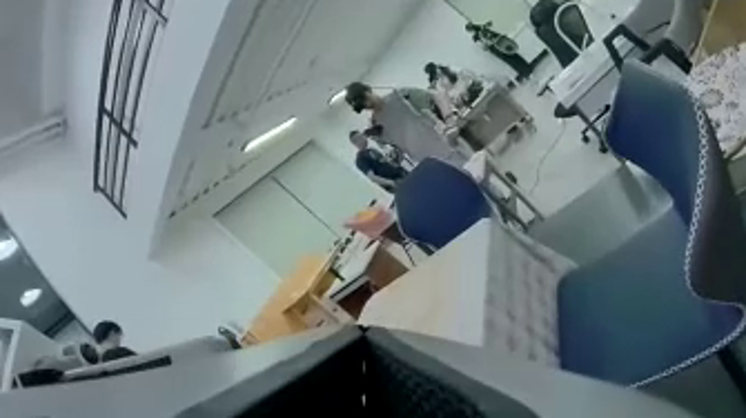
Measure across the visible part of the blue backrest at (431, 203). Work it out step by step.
True size ≈ 41.9 cm
Edges: (401, 224), (471, 177)
Apparent size = √((471 − 401)² + (224 − 177)²) = 84 px
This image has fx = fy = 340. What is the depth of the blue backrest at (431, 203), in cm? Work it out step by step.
Distance from the camera = focal length × true size ÷ apparent size = 340 × 41.9 ÷ 84 = 169.6 cm
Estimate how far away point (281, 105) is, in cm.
477.0
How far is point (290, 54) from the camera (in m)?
3.88
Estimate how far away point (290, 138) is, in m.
6.51
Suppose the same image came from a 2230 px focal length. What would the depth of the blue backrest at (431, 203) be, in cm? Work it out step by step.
Distance from the camera = focal length × true size ÷ apparent size = 2230 × 41.9 ÷ 84 = 1112.3 cm
